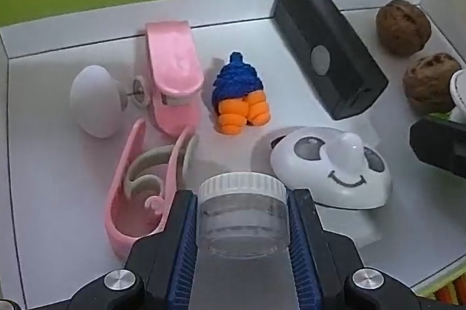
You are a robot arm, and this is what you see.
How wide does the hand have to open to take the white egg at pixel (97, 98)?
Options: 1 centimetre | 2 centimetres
2 centimetres
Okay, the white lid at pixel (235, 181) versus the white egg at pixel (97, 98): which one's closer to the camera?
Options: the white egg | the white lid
the white lid
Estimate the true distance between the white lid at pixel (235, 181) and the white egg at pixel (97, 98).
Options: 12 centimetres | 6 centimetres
6 centimetres
